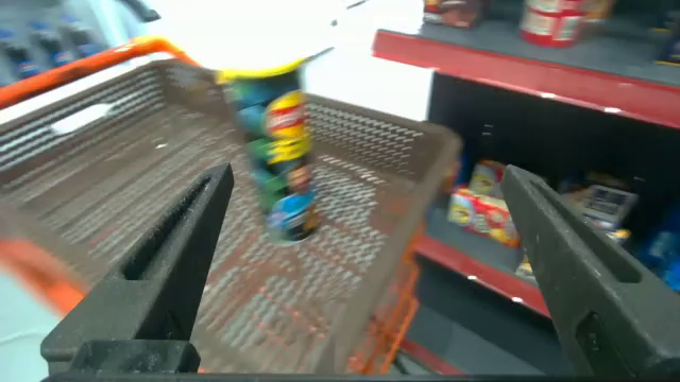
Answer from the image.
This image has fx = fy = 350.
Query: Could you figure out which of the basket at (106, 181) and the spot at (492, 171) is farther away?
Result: the spot at (492, 171)
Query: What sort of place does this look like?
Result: A store or mock store with shelves
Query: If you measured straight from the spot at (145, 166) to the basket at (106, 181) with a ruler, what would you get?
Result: approx. 5.4 cm
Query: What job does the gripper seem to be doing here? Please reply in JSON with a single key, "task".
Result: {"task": "moving a can into or out of a shopping basket"}
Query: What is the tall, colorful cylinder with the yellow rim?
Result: It looks like a can of snack chips.
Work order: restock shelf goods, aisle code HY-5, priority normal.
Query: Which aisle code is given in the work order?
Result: HY-5
